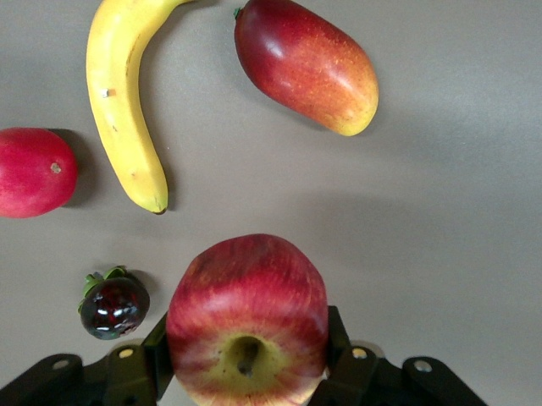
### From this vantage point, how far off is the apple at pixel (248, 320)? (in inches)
4.5 in

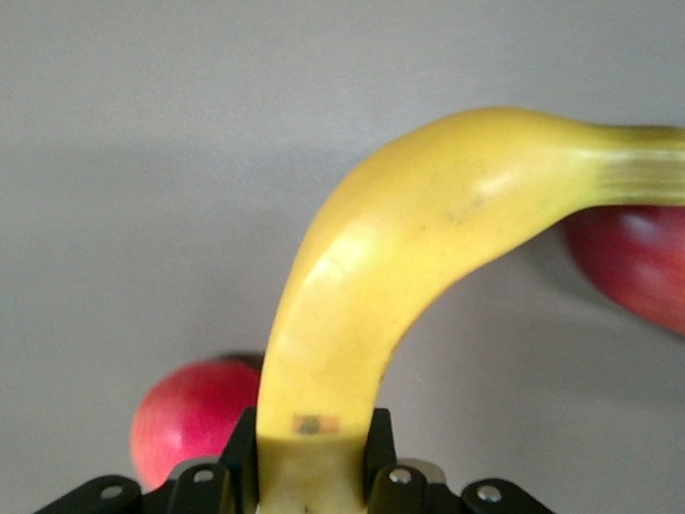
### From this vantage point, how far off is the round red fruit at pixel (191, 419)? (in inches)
9.7 in

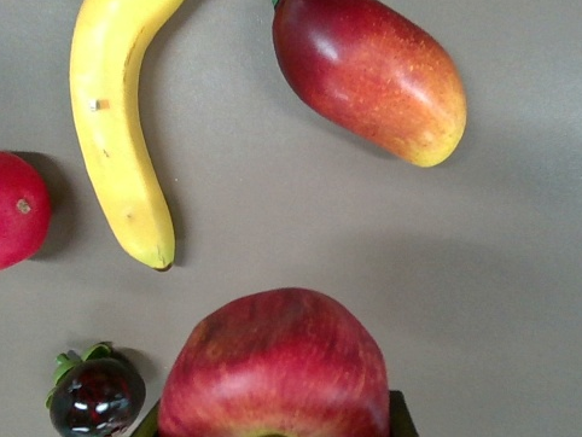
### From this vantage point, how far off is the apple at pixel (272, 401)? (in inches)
4.4 in

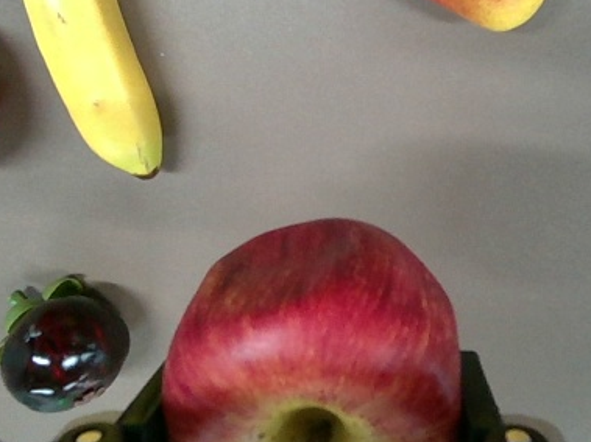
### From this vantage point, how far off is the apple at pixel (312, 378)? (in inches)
4.6 in

